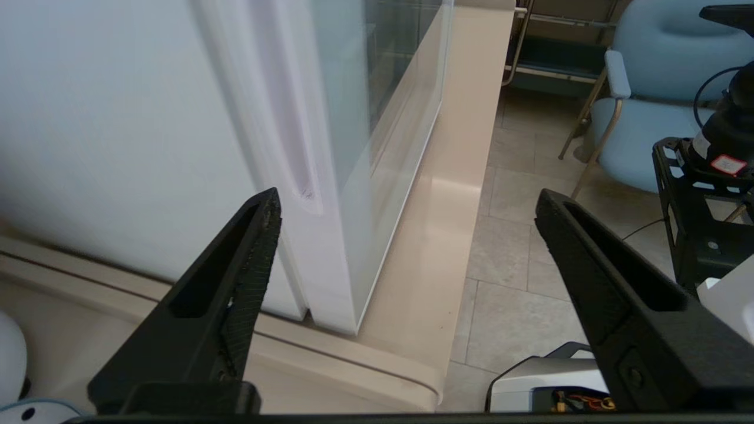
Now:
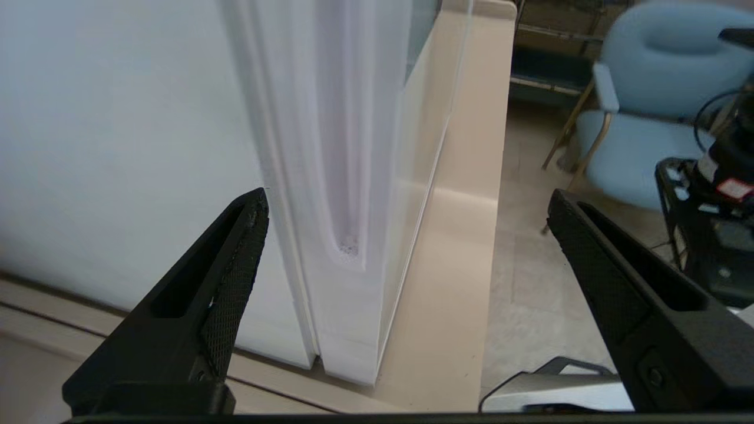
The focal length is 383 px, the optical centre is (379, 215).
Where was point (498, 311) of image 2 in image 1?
[511, 300]
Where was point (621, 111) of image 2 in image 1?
[634, 97]
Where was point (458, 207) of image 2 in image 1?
[446, 186]
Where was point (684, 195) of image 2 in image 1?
[679, 173]
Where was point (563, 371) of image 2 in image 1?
[574, 355]
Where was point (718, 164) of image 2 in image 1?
[711, 141]
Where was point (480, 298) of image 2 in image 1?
[460, 264]
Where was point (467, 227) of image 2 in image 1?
[453, 203]
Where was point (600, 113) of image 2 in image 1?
[612, 100]
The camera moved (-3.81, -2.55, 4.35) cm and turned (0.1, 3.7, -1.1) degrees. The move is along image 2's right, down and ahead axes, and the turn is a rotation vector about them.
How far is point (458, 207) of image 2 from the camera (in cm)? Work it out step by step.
Match in image 1: (446, 186)
Lens distortion: small
Without the rotation = (446, 186) rotated by (-0.1, -3.7, 1.1) degrees = (421, 188)
Shift in x = 421 − 458 = -37 px
Pixels from centre = 421 − 379 = 42 px
Depth = (focal length × move right − pixels from centre × move ahead) / shift = (383 × (-3.81) − 42 × 4.35) / (-37) = (-1459.23 − 182.7) / (-37) = -1641.93 / (-37) = 44.4 cm
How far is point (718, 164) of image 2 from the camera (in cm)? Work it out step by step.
Match in image 1: (711, 141)
Lens distortion: small
Without the rotation = (711, 141) rotated by (-0.1, -3.7, 1.1) degrees = (671, 151)
Shift in x = 671 − 718 = -47 px
Pixels from centre = 671 − 379 = 292 px
Depth = (focal length × move right − pixels from centre × move ahead) / shift = (383 × (-3.81) − 292 × 4.35) / (-47) = (-1459.23 − 1270.2) / (-47) = -2729.43 / (-47) = 58.1 cm
